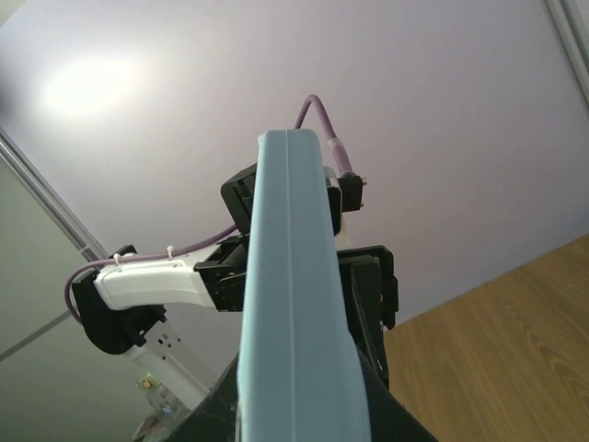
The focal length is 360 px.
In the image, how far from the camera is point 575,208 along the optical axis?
70.1 cm

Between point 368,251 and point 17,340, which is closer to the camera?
point 368,251

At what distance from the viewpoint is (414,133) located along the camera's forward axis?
26.86 inches

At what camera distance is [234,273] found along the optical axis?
34.5cm

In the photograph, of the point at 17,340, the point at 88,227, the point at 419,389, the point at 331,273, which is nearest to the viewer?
the point at 331,273

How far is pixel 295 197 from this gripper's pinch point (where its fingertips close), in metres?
0.039

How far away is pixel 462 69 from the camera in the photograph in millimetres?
639

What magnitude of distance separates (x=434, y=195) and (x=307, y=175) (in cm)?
67.3

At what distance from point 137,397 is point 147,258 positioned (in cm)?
75.5

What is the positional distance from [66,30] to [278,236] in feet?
2.683

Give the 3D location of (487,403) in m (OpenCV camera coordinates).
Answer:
(0.267, 0.253, 0.498)

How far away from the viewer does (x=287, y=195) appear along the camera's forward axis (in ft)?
0.314

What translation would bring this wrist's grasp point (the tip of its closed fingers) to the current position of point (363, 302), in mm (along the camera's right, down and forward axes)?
(40, 14, 116)

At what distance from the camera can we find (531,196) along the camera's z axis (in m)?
0.701

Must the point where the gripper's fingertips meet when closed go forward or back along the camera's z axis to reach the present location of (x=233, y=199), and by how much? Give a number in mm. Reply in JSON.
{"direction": "forward", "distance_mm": 231}

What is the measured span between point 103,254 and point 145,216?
142 mm

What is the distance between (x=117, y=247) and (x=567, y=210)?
0.955 m

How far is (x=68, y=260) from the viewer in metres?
0.860

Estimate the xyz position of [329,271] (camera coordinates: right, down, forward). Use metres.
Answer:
(0.007, 0.010, 0.075)

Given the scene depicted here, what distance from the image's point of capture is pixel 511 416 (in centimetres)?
46.6

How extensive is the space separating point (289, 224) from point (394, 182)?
2.180 feet

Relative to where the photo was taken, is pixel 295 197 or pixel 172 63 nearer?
pixel 295 197

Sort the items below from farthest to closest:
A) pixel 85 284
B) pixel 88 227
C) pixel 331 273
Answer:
pixel 88 227
pixel 85 284
pixel 331 273

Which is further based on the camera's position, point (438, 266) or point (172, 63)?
point (438, 266)

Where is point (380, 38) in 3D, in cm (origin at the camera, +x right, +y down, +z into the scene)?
(15.0, -32.6, 63.4)

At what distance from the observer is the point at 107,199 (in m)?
0.783

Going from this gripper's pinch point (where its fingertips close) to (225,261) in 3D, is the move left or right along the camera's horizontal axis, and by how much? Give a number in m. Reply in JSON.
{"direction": "left", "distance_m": 0.071}
